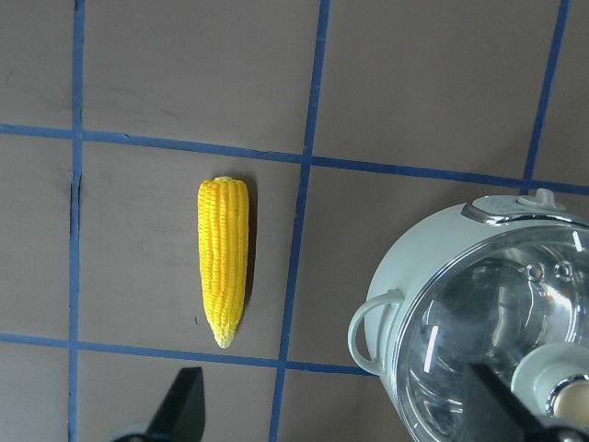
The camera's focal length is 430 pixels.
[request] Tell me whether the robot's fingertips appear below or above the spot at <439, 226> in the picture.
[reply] below
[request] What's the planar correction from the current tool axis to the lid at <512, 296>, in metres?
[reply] 0.209 m right, 0.048 m down
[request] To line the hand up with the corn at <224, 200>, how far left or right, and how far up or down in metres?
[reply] 0.084 m left, 0.052 m up
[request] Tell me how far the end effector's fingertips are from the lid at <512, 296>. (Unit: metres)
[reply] approximately 0.348 m
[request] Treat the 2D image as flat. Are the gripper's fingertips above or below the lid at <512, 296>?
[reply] below
